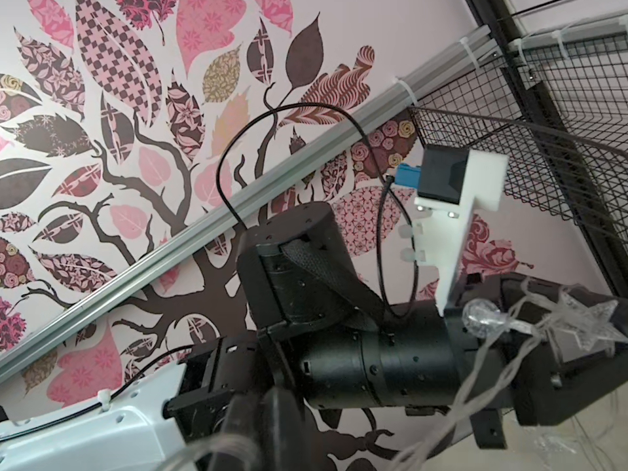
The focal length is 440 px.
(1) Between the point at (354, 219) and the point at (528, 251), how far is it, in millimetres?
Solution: My estimate is 269 mm.
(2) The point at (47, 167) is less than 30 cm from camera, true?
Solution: No
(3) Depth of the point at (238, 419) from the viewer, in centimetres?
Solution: About 8.8 cm.
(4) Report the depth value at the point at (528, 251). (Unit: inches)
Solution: I'd say 28.0 in.
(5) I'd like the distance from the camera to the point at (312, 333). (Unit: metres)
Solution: 0.293 m, roughly.
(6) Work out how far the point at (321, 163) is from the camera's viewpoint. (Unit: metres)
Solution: It's 0.603 m away.
